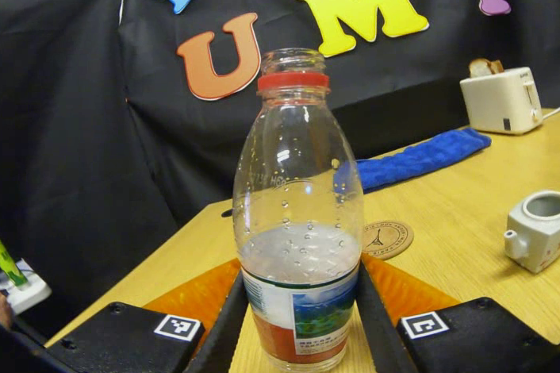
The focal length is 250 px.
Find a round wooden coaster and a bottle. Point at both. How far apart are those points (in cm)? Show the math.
Round wooden coaster: pixel (386, 233), depth ≈ 28.5 cm
Bottle: pixel (297, 194), depth ≈ 9.1 cm
Gap in the image plane ≈ 14.2 cm
Depth gap = 28.5 - 9.1 = 19.4 cm
Total distance = √(gap in the image plane² + depth gap²) = √(14.2² + 19.4²) = 24.0 cm
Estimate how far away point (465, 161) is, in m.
0.414
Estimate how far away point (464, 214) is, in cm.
26.0
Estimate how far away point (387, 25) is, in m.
0.577
